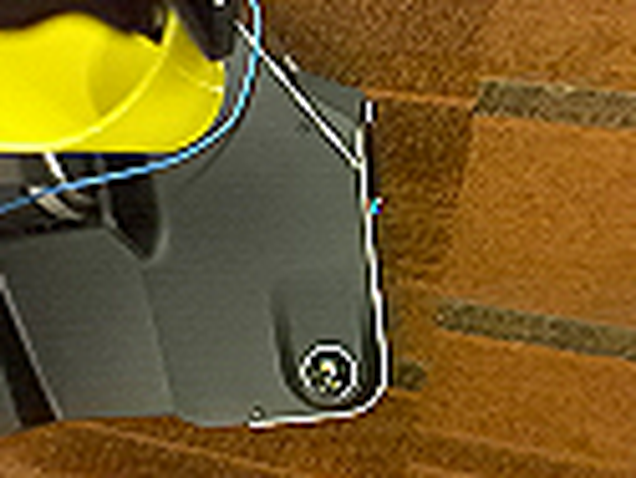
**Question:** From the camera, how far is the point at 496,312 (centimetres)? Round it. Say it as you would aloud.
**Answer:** Seventy-two centimetres.

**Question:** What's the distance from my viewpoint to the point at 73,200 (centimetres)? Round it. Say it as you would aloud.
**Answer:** Thirty-nine centimetres.

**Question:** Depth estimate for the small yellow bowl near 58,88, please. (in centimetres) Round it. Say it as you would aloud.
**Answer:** Sixteen centimetres.

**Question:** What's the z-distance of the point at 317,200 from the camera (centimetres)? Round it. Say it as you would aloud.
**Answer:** Forty-three centimetres.

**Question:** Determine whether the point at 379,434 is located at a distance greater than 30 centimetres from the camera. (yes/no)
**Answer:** Yes.

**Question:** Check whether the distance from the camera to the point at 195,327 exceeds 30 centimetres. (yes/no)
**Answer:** Yes.

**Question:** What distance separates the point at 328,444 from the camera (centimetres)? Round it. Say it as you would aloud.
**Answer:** Seventy-six centimetres.

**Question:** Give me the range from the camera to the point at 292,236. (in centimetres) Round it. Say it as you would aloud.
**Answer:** Forty-four centimetres.

